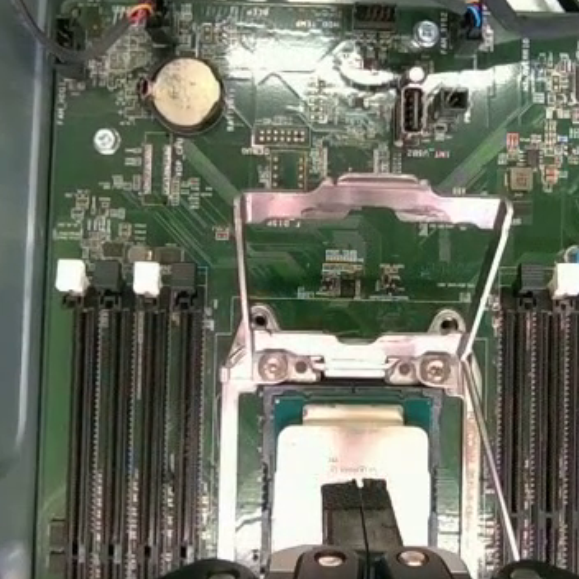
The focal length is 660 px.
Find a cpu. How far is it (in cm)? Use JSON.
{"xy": [347, 456], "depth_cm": 18.1}
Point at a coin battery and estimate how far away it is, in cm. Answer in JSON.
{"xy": [188, 92], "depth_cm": 18.8}
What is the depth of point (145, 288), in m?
0.173
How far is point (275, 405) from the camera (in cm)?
18.4
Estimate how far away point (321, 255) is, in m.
0.193
